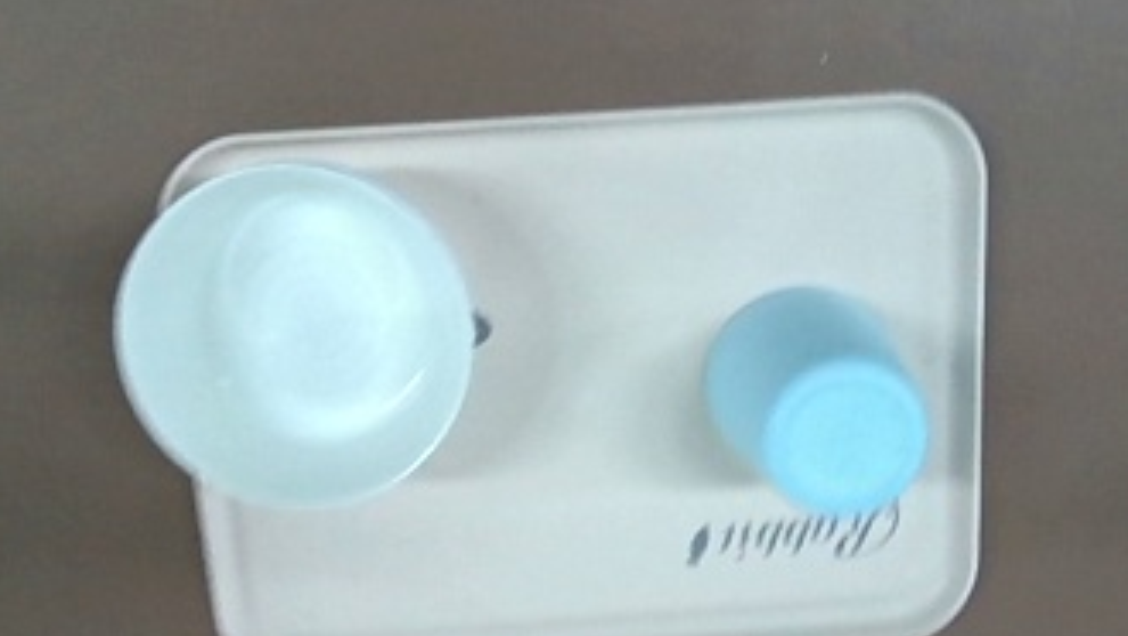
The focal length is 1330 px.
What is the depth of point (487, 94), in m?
0.482
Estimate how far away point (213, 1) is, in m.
0.468
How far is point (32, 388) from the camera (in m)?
0.503
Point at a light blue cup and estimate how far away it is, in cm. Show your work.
Position in the image: (818, 401)
Endpoints: (737, 449), (898, 360)
Size in the image = sqrt((898 - 737)^2 + (449 - 360)^2) = 184 px
Actual size ≈ 6.3 cm
Distance from the camera = focal length * actual size / size in the image = 1330 * 6.3 / 184 = 45.5 cm
